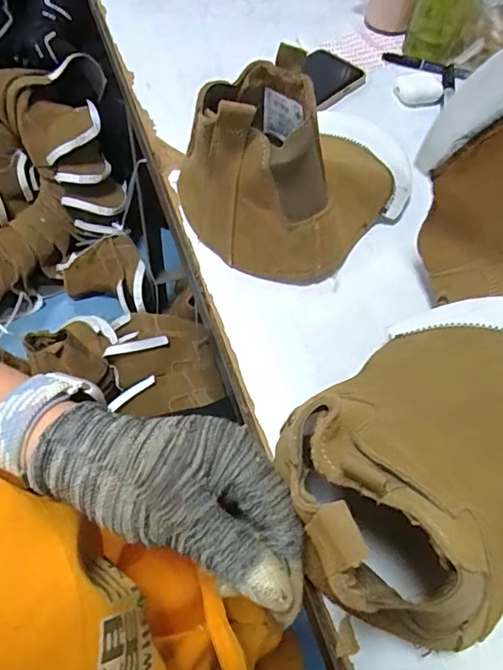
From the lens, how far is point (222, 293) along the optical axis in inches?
16.91

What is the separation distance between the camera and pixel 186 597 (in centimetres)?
39.2

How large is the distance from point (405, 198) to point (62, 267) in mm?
1094

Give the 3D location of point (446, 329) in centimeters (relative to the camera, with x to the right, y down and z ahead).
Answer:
(14.1, -0.4, 36.0)

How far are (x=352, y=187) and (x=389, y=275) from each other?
0.301ft

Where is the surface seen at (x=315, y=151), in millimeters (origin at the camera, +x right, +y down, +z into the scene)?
(46, -132, 360)

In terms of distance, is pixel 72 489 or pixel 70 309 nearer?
pixel 72 489

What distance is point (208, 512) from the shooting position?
0.740ft

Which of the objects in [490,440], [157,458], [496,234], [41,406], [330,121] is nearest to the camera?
[157,458]

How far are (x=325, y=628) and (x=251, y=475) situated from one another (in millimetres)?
136

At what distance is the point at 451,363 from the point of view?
326 mm

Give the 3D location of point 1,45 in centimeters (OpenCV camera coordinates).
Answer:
(-66.8, -77.4, 133.9)

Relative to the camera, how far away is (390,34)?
27.78 inches

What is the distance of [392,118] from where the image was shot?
0.60 meters

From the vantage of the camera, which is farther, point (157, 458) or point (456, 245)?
point (456, 245)

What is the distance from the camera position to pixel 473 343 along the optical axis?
1.122 ft

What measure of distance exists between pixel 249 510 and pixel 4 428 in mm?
129

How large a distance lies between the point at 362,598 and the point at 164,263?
1.07m

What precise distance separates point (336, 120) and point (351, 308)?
0.25 m

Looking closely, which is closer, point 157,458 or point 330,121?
point 157,458

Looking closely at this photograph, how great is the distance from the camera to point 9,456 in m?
0.25

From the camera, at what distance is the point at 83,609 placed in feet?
0.77

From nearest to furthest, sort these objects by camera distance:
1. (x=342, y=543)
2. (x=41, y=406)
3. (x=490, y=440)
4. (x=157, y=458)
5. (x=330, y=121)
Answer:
(x=342, y=543)
(x=157, y=458)
(x=41, y=406)
(x=490, y=440)
(x=330, y=121)
